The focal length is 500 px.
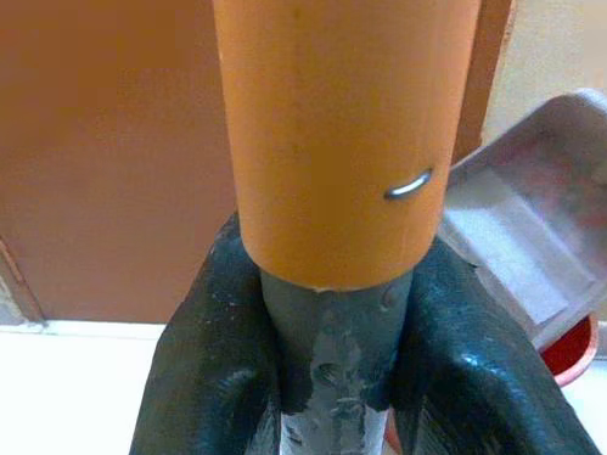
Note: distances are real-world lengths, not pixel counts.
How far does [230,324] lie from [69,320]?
3.456ft

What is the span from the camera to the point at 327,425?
0.263 ft

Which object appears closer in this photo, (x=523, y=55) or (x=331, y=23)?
(x=331, y=23)

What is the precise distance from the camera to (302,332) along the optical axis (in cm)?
6.6

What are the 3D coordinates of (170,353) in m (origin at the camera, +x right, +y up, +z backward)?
(-0.017, -0.016, -0.062)

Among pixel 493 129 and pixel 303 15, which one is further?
pixel 493 129

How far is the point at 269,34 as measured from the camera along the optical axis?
0.052 meters

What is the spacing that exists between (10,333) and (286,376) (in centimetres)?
109.4

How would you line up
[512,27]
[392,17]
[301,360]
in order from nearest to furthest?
[392,17] → [301,360] → [512,27]

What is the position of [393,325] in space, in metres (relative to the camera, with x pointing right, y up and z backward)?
(0.012, -0.013, -0.066)

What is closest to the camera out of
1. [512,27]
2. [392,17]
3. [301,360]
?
[392,17]

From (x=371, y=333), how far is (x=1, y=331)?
1.124 m

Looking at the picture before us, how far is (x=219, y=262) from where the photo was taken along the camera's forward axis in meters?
0.072

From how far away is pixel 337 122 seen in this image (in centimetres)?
5.5

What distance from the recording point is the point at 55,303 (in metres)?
0.958

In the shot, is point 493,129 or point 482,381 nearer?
point 482,381

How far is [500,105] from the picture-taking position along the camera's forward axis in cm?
63.8

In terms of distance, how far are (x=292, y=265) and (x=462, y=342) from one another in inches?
0.91

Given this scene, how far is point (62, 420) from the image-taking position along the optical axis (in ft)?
2.800

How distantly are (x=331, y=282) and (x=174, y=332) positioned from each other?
0.023 metres

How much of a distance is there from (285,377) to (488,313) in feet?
0.100

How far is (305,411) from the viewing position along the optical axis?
79 mm

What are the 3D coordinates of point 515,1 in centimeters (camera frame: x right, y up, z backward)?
(23.9, 25.5, -55.2)
